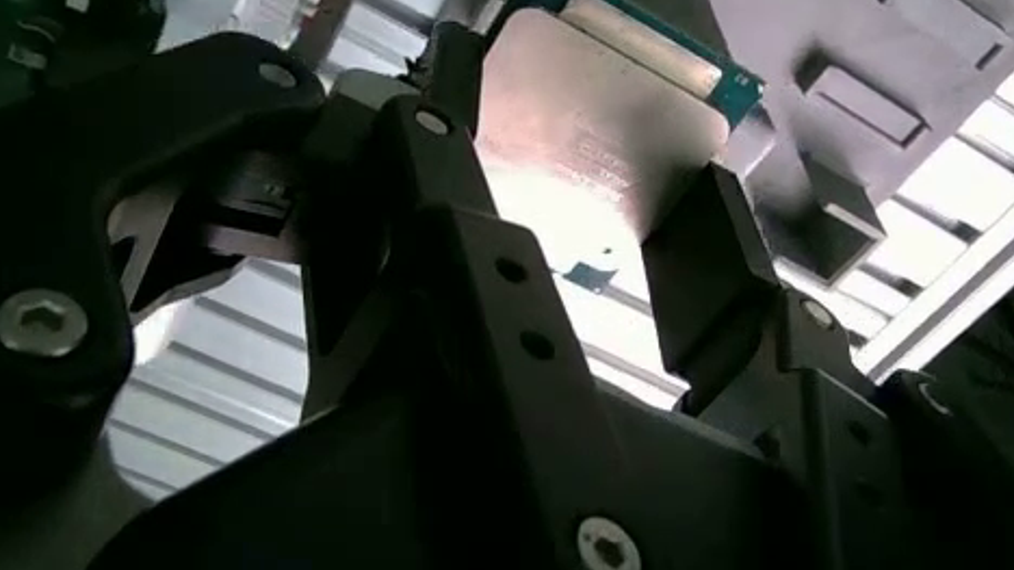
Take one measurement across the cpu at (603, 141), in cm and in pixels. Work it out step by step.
Physical size ≈ 4.2 cm
Edge pixels: (481, 68), (682, 188)
Apparent size = √((682 - 481)² + (188 - 68)²) = 234 px
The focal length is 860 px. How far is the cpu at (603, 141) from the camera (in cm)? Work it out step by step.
Distance from the camera = focal length × physical size / apparent size = 860 × 4.2 / 234 = 15.4 cm
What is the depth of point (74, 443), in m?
0.07
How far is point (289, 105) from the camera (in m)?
0.11
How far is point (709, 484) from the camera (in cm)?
8.4
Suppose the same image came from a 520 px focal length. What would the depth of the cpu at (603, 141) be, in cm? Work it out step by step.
Distance from the camera = focal length × physical size / apparent size = 520 × 4.2 / 234 = 9.3 cm
